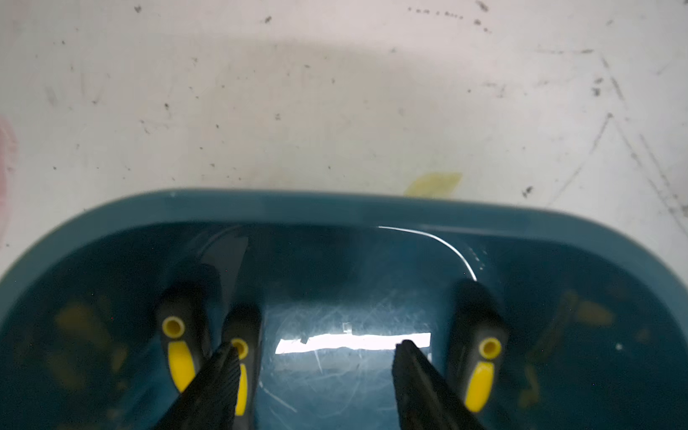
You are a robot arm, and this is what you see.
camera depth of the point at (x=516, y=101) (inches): 4.9
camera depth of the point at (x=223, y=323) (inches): 4.7
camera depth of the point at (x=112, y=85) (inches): 4.1
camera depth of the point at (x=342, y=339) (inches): 5.1
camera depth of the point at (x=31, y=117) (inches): 4.0
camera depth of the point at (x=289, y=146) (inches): 4.5
